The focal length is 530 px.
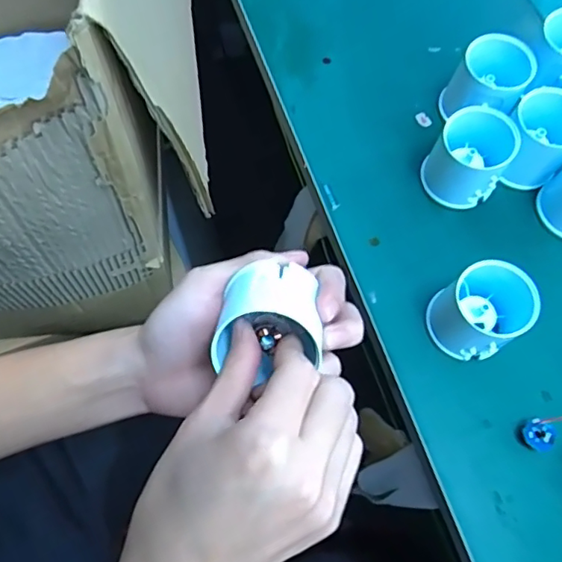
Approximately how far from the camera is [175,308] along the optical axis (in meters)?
0.284

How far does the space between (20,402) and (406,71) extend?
1.309 ft

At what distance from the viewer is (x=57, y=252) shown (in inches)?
16.63

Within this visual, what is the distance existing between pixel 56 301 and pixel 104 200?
0.544ft

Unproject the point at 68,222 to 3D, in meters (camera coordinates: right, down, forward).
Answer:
(-0.158, -0.044, 0.389)

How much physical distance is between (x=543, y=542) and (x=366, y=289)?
0.651 ft

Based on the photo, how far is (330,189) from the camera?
0.426 meters

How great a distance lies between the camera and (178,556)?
20.8 centimetres

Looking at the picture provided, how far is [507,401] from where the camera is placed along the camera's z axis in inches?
14.67

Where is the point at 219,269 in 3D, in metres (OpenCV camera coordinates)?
(-0.034, -0.006, 0.291)

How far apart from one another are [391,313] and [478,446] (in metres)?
0.106

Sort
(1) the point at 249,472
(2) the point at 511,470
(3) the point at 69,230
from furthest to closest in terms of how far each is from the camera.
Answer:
(3) the point at 69,230
(2) the point at 511,470
(1) the point at 249,472

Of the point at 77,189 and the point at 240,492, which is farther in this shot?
the point at 77,189

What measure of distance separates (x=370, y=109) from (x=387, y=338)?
0.198 m

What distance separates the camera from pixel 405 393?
373 millimetres

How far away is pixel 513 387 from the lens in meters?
0.377

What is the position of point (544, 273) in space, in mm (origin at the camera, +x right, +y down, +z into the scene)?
(194, -5, 411)

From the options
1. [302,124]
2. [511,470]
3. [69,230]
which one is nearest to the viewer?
[511,470]

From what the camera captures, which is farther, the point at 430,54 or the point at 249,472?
the point at 430,54

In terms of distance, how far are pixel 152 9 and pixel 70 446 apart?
1.180 ft

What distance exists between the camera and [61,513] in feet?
1.454

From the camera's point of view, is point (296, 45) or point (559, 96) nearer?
point (559, 96)

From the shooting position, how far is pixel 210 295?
285 millimetres
